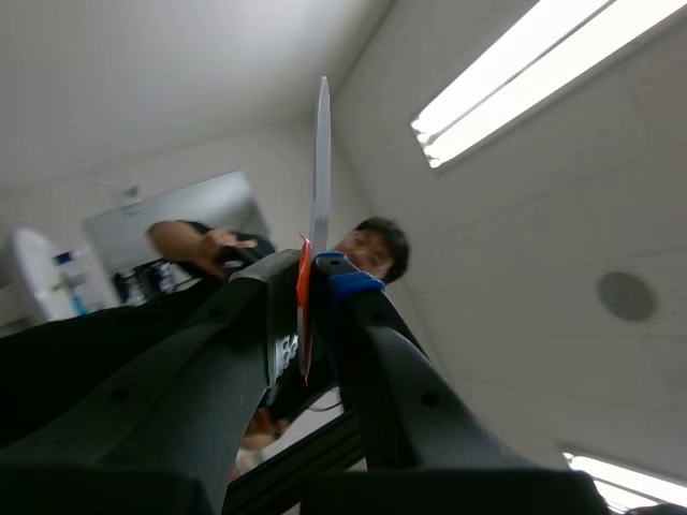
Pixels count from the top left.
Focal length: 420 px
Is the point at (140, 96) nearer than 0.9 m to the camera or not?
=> No
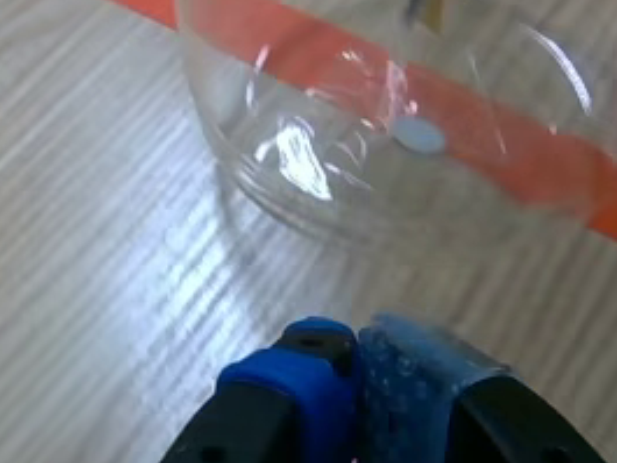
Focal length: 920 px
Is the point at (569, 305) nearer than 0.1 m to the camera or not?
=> No
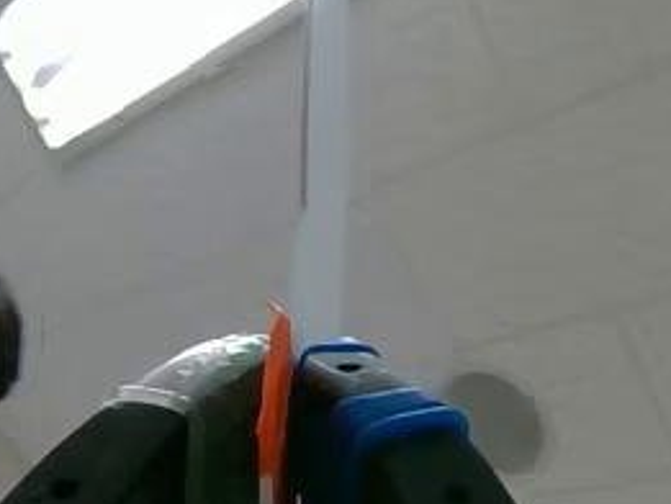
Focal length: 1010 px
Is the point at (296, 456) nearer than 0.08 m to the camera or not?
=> No
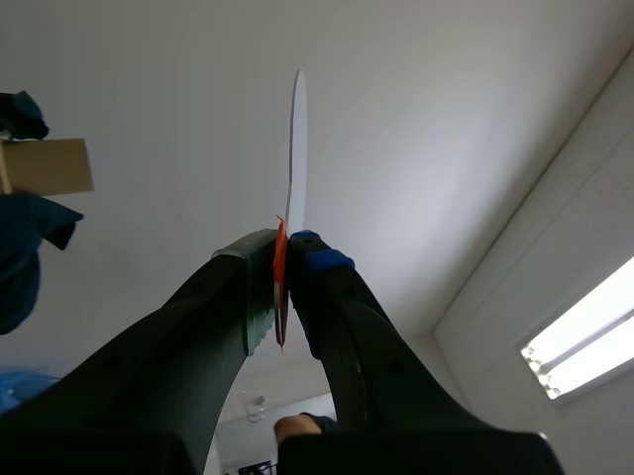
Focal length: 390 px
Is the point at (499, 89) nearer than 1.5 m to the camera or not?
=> Yes
